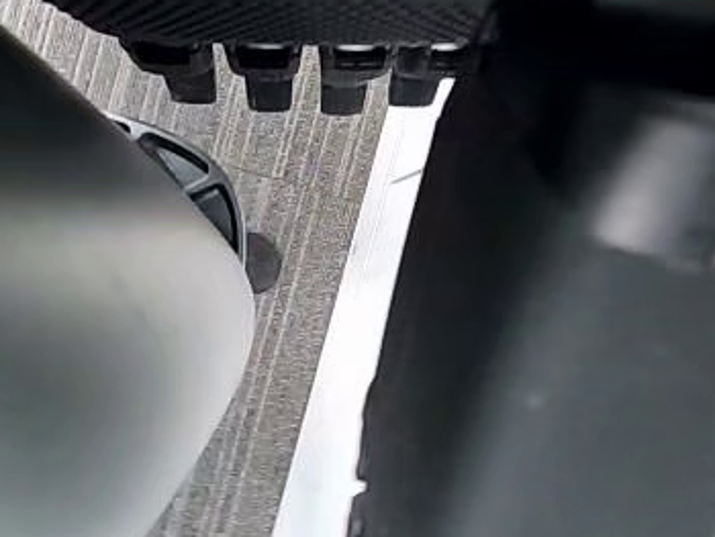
Query: Guess how far the spot at (54, 215) is from the lens. Report lengths in mm.
Result: 61 mm.
Query: If you measured straight from the spot at (68, 491) to the spot at (74, 517) with a ruler, what would you get, in mm?
Result: Roughly 4 mm.
Query: If I'm looking through this camera, how far away is the spot at (74, 517), in mm?
Result: Looks like 61 mm.
Query: distance from camera to the spot at (68, 491), in mm?
Result: Approximately 60 mm.
Query: Is the spot at (74, 129) less than 110 mm away from where the picture was taken?
Result: Yes.
